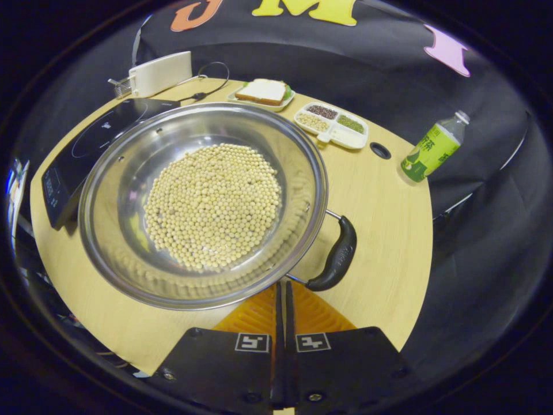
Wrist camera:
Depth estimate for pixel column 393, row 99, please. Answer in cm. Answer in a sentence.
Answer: Looking through the camera, pixel column 393, row 99 is about 40.8 cm away.
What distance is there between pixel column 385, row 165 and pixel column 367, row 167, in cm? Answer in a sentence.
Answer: In the real scene, pixel column 385, row 165 and pixel column 367, row 167 are separated by 5.8 cm, point to point.
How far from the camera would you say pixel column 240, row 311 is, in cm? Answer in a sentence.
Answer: The distance between the lens and pixel column 240, row 311 is 9.6 cm.
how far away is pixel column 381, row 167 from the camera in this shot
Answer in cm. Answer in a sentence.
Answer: Measured from the camera, pixel column 381, row 167 is 32.2 cm away.
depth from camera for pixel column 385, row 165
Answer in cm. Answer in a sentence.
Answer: The estimated depth of pixel column 385, row 165 from the camera is 32.8 cm.
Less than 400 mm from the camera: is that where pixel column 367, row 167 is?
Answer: Yes.
